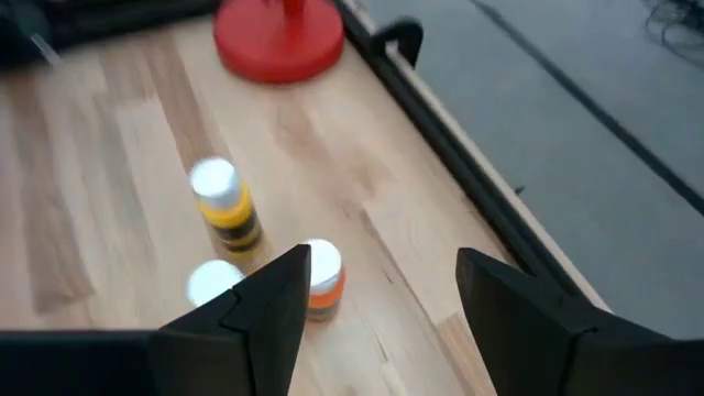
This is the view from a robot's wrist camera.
* **the yellow-labelled bottle near (223, 202) from gripper fingertips:** 0.147 m
* **the orange-labelled paint bottle near (320, 273) from gripper fingertips:** 0.092 m
